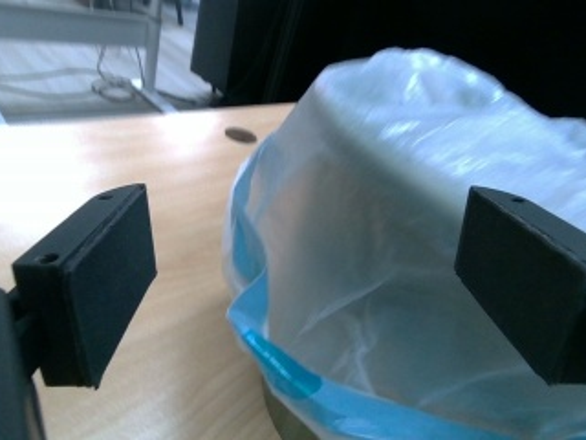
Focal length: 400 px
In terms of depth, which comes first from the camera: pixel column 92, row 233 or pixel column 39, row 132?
pixel column 92, row 233

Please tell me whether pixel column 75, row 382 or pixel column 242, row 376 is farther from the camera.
pixel column 242, row 376

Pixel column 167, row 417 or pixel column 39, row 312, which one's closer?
pixel column 39, row 312

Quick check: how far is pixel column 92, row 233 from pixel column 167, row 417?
7.7 inches

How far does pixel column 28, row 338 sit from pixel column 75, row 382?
0.6 inches

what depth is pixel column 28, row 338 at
2.7 inches

